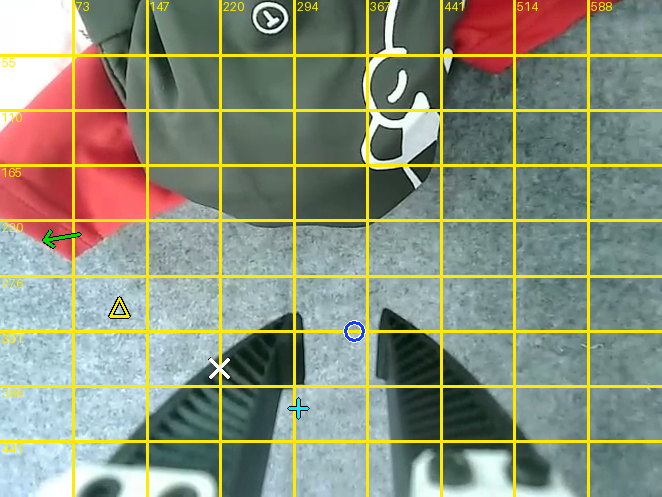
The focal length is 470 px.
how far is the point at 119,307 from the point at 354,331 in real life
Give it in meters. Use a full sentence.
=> The distance separating the point at 354,331 and the point at 119,307 is roughly 0.123 m.
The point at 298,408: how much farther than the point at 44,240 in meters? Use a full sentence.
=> Relative to the point at 44,240, the point at 298,408 is further back by 0.045 m.
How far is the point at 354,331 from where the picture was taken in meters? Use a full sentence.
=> From the viewpoint of this photo, the point at 354,331 is 0.234 m away.
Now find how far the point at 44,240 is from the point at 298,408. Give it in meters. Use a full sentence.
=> Between the point at 298,408 and the point at 44,240, the distance is 0.141 m.
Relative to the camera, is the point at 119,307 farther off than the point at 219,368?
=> yep
